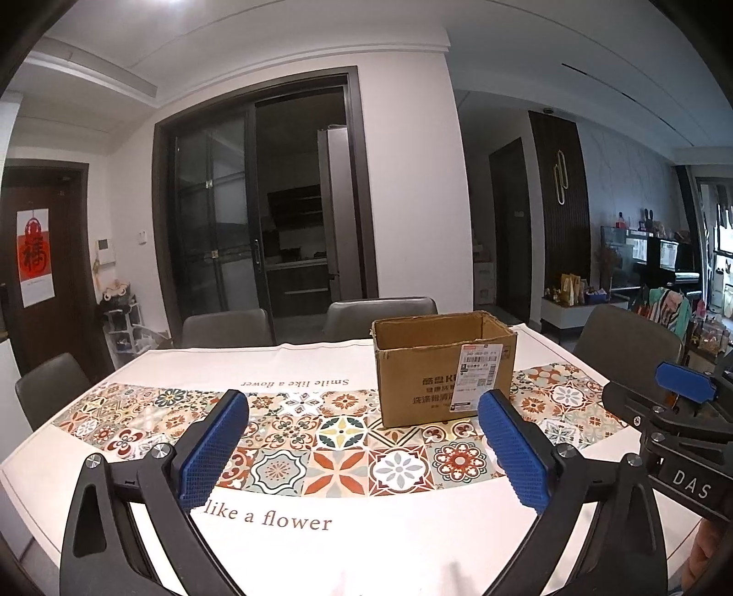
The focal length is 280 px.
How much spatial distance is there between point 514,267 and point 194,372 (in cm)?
335.8

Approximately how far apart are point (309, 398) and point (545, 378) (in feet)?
1.707

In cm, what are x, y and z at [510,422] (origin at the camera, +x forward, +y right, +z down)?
(8.8, 5.4, 4.1)

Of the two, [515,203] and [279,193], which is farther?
[279,193]

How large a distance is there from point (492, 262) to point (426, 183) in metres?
2.424

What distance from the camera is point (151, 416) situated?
1.570 ft

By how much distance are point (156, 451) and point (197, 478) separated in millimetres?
17

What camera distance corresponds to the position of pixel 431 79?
1280mm

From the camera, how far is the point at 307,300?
356.1 centimetres

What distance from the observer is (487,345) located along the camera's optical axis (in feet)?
1.328

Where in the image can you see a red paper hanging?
(35, 257)

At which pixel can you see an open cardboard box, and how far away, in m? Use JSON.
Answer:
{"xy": [442, 367], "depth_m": 0.414}

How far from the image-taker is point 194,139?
149.1 centimetres

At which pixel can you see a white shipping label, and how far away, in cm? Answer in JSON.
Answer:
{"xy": [479, 378], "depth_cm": 42.1}

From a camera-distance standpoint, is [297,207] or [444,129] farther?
[297,207]

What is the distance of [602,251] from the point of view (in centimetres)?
207.0

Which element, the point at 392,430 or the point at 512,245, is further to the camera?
the point at 512,245

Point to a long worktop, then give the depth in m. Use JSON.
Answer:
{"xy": [151, 367], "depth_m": 0.741}

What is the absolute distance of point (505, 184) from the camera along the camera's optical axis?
285.6 centimetres

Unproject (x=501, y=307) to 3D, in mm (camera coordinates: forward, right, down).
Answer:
(3450, 1845, -55)

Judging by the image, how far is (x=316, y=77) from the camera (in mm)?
1292
